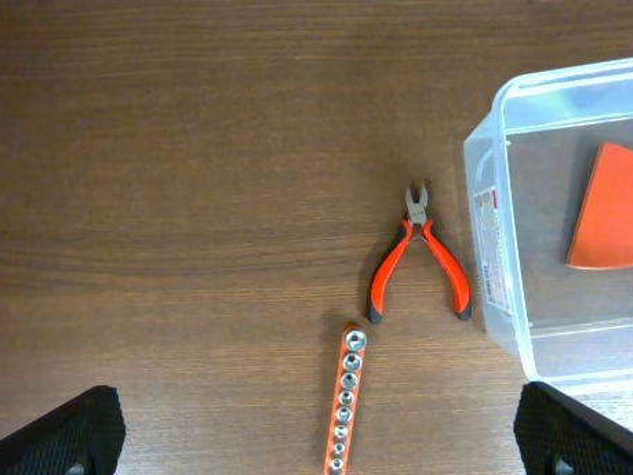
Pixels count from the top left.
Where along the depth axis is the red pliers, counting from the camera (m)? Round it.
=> 0.35 meters.
